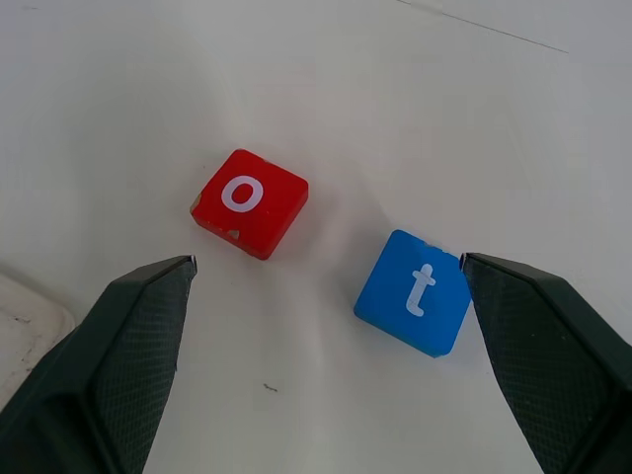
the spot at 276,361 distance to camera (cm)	13.2
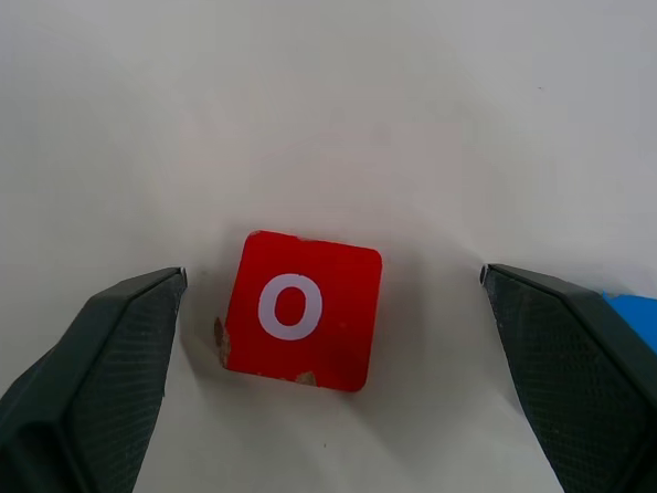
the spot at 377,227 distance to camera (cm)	11.0
